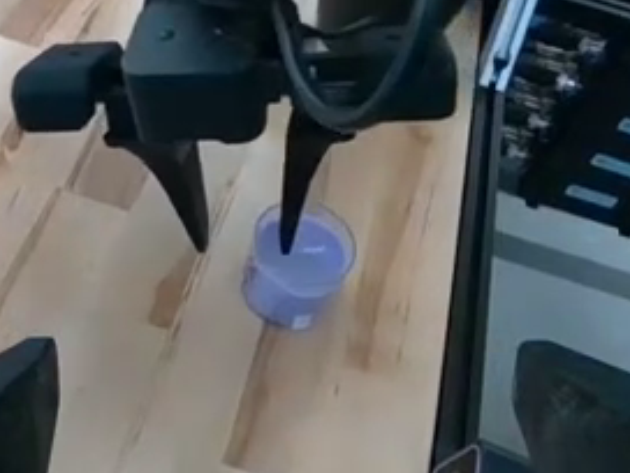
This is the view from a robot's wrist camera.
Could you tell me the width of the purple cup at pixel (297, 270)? Somewhere near 4.8 centimeters.
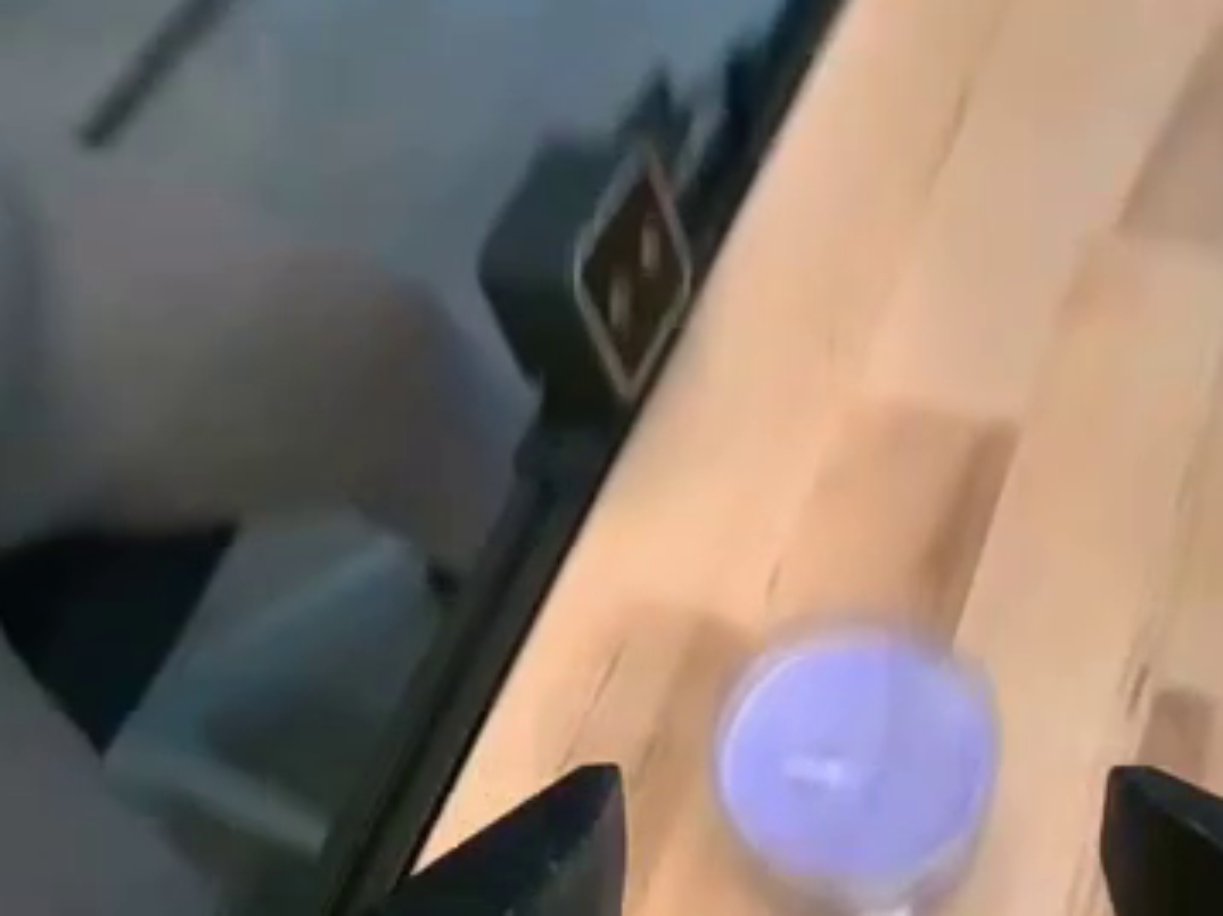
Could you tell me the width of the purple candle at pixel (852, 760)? Somewhere near 5.2 centimeters.
